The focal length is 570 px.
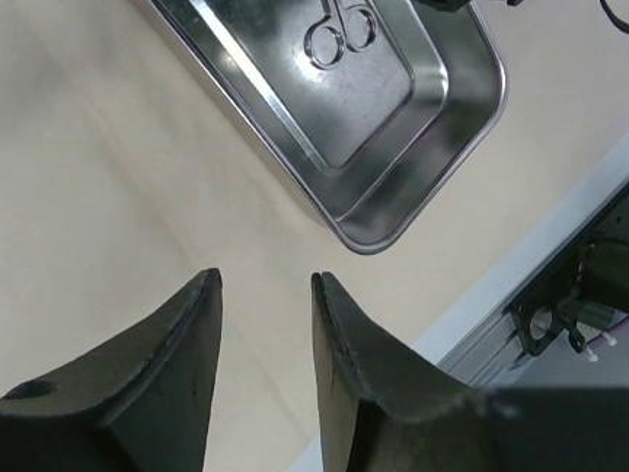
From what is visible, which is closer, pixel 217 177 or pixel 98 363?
pixel 98 363

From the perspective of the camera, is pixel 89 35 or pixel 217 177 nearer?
pixel 89 35

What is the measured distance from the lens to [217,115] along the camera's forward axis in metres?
0.31

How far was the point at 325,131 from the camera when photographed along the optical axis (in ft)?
1.15

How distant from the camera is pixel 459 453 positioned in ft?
0.11

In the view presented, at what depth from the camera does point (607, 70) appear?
1.620ft

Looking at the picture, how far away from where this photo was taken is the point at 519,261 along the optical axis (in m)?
0.49

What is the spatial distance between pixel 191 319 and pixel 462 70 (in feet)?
1.07

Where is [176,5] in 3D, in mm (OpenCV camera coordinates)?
(-70, -118, 284)

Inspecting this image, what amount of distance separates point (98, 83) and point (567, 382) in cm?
52.4

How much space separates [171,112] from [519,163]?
0.29 m

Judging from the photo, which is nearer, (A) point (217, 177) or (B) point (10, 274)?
(B) point (10, 274)

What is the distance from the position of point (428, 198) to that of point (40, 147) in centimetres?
22.4

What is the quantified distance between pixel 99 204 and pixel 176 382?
22.3 cm

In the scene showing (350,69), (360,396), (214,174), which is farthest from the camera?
(350,69)

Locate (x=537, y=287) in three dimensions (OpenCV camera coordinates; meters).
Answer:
(0.194, 0.045, 0.509)

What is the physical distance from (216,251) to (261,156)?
6.1 cm

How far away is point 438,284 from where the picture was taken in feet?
1.46

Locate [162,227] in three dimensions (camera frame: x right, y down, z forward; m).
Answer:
(-0.083, -0.004, 0.309)

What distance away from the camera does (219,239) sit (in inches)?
13.01

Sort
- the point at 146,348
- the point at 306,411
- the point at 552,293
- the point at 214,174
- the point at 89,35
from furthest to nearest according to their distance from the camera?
the point at 552,293, the point at 306,411, the point at 214,174, the point at 89,35, the point at 146,348

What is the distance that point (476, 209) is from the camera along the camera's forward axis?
0.45m

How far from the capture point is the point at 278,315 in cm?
36.8
